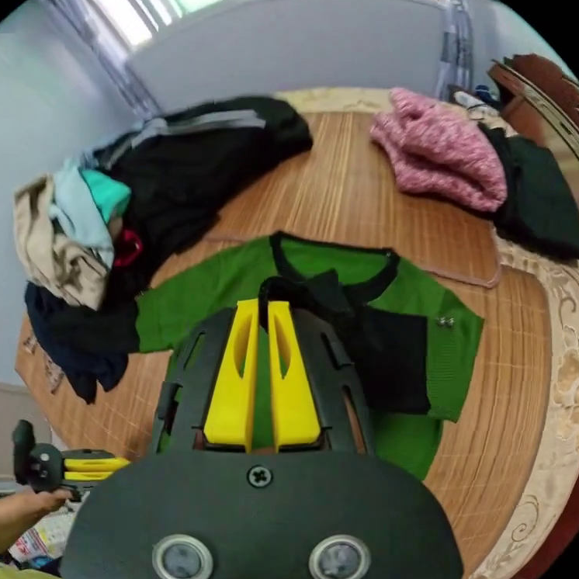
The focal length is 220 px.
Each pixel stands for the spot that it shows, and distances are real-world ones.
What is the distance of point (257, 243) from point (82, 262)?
38.3 centimetres

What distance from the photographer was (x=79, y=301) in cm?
36.9

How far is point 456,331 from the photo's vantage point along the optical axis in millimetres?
291

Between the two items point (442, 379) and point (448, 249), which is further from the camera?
point (448, 249)

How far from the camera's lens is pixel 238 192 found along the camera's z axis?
50.0cm

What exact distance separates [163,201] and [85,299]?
295 millimetres

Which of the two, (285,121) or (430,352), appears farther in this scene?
(285,121)

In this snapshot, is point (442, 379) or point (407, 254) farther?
point (407, 254)

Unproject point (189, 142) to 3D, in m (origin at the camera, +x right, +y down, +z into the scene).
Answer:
(-0.207, -0.331, 0.385)

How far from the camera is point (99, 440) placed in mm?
307

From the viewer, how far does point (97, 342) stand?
36.8cm

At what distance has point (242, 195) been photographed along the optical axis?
493mm

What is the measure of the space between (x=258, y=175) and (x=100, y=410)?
715mm

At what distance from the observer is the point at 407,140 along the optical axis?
311 mm

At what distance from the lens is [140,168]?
0.377 meters

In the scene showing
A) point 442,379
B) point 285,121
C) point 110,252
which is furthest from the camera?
point 285,121

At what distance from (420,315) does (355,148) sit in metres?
0.457

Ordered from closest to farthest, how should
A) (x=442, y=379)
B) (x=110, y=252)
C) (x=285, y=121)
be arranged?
(x=442, y=379), (x=110, y=252), (x=285, y=121)

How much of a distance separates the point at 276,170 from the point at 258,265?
28.3 cm

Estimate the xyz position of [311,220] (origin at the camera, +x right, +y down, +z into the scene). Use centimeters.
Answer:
(4.6, -13.9, 42.5)

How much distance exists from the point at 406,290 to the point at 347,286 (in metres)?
0.100

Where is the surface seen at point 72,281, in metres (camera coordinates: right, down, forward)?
(-0.514, -0.036, 0.350)

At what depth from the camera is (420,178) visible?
0.369m
